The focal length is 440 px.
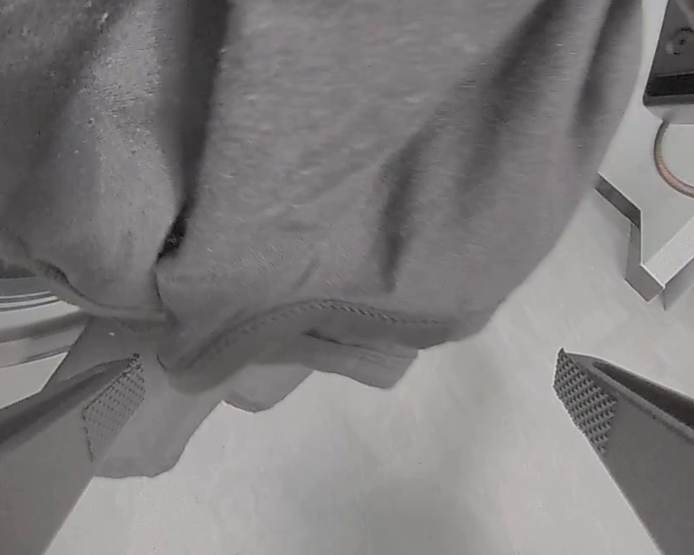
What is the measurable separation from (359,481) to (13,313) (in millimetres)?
524

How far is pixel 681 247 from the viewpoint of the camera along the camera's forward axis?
148.8 cm

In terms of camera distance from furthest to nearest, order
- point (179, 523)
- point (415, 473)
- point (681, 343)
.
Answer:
point (681, 343) → point (415, 473) → point (179, 523)

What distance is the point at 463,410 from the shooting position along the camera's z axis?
0.824 m

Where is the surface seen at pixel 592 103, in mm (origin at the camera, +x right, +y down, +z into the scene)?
(51, -33, 77)

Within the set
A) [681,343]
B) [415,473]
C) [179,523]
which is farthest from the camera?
[681,343]

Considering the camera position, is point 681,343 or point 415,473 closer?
point 415,473

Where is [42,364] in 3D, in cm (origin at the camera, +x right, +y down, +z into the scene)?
(-24.5, 8.6, 32.4)

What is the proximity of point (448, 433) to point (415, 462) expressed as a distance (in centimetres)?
9.9

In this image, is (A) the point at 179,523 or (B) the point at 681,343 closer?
(A) the point at 179,523

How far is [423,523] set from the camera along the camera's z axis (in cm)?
63.7

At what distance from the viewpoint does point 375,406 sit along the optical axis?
2.421ft

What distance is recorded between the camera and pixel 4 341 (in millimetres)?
266

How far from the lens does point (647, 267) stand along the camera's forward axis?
1.585 m

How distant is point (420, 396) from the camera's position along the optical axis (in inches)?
31.37

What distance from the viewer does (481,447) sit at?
784mm

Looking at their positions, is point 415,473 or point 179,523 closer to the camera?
point 179,523

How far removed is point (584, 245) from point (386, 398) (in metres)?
1.328

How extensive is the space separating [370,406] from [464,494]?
212 millimetres

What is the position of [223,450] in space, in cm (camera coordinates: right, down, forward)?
(-15.6, 23.1, 56.9)

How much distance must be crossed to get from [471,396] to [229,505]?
505 millimetres

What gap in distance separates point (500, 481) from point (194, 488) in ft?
1.673

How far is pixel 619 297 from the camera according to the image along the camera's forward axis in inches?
60.74
